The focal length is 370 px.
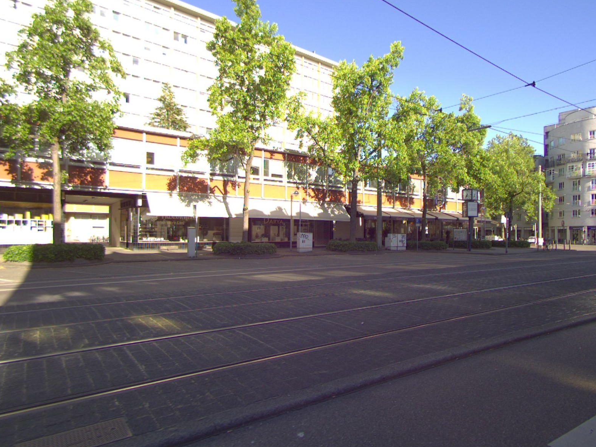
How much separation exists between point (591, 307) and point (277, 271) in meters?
9.65

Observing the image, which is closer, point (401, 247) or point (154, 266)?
point (154, 266)

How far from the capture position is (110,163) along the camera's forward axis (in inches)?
928

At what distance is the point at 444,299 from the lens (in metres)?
7.77

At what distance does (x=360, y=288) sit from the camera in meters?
9.33

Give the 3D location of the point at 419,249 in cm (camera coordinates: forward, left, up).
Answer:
(3202, -1037, -214)

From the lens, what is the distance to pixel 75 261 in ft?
54.6

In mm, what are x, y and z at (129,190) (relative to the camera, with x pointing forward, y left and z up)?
(24380, 11062, 2064)

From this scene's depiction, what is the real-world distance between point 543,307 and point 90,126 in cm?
1830

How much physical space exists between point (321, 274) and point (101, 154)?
1419 cm

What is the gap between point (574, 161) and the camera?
73.3m

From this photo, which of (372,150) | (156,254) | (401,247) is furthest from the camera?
(401,247)

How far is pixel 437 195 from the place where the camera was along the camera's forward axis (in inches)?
1836

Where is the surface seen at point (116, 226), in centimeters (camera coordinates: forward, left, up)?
(3089, 1513, -24)

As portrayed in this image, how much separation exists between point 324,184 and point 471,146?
16901 millimetres

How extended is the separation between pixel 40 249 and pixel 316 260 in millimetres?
13256

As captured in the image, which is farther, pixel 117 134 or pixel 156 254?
pixel 117 134

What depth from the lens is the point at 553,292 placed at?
29.8ft

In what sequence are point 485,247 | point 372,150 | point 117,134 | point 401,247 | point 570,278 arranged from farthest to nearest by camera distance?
point 485,247 > point 401,247 > point 372,150 > point 117,134 > point 570,278

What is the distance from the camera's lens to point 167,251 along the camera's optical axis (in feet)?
75.6

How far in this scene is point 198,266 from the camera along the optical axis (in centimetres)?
1696

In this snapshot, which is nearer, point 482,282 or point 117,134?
point 482,282

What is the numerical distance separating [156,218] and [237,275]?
19.6m
